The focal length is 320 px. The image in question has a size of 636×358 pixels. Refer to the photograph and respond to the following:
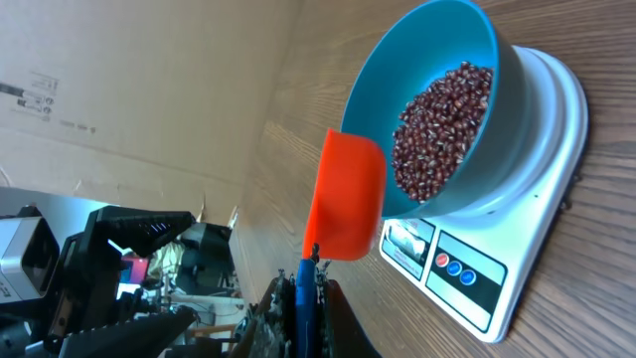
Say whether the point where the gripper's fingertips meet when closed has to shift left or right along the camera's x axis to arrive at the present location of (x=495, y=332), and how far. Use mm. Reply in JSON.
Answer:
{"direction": "right", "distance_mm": 129}

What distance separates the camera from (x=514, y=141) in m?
0.20

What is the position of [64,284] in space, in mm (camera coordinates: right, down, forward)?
(-194, 83, 247)

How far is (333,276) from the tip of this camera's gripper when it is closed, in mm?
380

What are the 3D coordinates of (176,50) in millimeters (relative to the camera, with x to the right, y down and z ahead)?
(-369, -338, 853)

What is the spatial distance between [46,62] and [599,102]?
3.411 feet

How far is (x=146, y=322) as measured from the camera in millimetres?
228

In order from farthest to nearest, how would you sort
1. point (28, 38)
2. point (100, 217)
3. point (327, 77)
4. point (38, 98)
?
point (38, 98) → point (28, 38) → point (327, 77) → point (100, 217)

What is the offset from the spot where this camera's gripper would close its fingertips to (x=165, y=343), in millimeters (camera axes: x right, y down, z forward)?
(-109, 86, 139)

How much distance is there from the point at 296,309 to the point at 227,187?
1003mm

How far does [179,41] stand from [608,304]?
3.120 ft

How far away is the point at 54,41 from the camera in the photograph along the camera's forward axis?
0.76 metres

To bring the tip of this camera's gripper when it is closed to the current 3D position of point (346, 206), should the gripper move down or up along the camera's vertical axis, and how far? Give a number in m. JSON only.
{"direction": "up", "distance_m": 0.022}

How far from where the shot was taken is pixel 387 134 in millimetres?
327

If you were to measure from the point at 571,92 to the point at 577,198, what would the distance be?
0.07 m

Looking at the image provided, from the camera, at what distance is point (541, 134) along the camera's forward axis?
207 millimetres

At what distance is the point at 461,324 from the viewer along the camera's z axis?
270 millimetres

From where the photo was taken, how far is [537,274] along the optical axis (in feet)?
0.75

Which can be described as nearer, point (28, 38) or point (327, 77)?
point (327, 77)

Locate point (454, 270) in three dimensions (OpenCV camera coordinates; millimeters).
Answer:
(115, 77, 266)

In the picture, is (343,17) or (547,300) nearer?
(547,300)

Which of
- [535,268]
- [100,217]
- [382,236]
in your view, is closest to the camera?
[535,268]

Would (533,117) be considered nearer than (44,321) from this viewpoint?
Yes

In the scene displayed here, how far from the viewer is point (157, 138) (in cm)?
92.0

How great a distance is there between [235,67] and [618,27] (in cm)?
85.7

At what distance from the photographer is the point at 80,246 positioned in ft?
0.88
